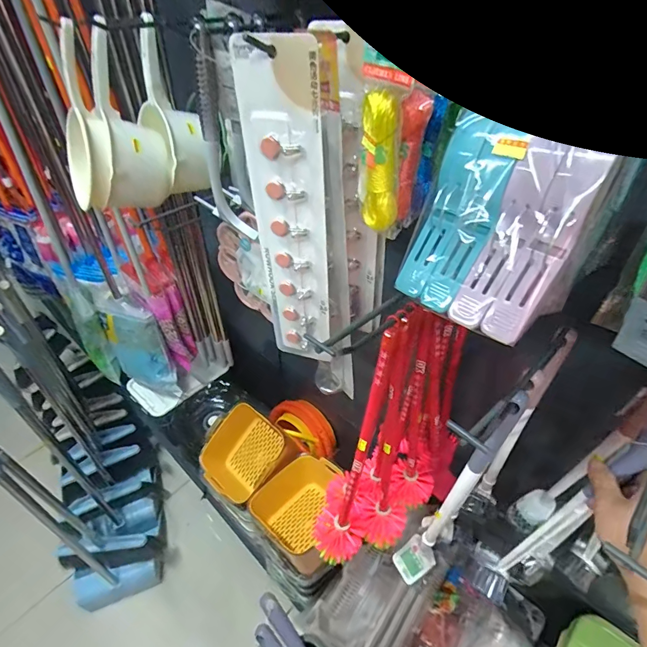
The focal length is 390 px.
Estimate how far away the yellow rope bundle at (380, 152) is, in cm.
32.0
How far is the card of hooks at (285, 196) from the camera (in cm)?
45.3
